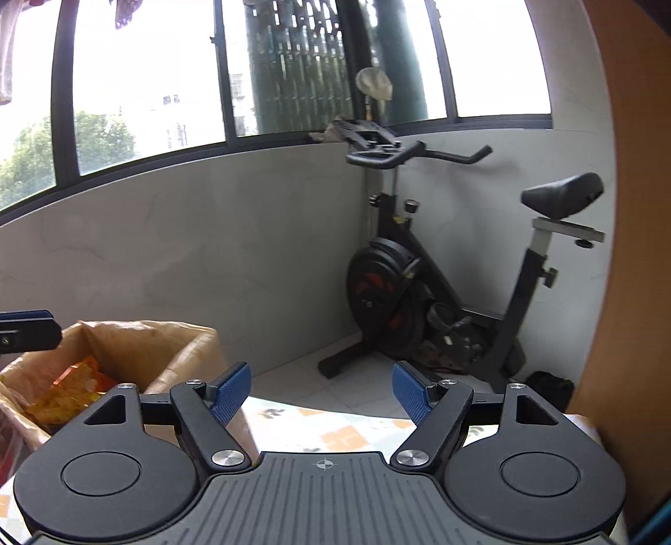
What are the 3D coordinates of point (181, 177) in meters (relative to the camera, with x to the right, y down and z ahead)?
(-0.547, -0.431, 1.043)

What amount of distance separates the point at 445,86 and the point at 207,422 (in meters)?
1.53

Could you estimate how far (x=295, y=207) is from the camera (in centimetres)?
134.5

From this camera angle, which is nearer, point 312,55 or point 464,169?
point 464,169

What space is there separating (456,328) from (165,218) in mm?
1061

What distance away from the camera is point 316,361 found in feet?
4.93

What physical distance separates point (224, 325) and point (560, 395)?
1383 millimetres

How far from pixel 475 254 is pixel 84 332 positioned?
128.3 centimetres

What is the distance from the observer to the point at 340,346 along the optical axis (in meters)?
1.59

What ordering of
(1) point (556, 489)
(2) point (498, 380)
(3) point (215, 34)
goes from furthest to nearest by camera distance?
(3) point (215, 34) > (2) point (498, 380) > (1) point (556, 489)

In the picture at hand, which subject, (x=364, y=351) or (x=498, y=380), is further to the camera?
(x=364, y=351)

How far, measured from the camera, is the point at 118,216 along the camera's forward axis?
0.94 m

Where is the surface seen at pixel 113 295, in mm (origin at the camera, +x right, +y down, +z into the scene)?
(-816, 17, 1004)

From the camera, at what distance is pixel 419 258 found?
42.22 inches

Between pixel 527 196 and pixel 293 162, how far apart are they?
0.96 metres

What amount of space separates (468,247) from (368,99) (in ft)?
3.03

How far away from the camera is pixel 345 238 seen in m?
1.53

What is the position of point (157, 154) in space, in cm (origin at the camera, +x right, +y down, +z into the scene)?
(-70.9, -57.9, 109.4)

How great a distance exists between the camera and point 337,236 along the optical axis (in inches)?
59.18

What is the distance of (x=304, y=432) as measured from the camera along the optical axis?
1.508ft

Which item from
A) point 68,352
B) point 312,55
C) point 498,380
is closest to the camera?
point 68,352

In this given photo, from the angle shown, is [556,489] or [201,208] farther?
[201,208]

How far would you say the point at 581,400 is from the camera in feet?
1.24
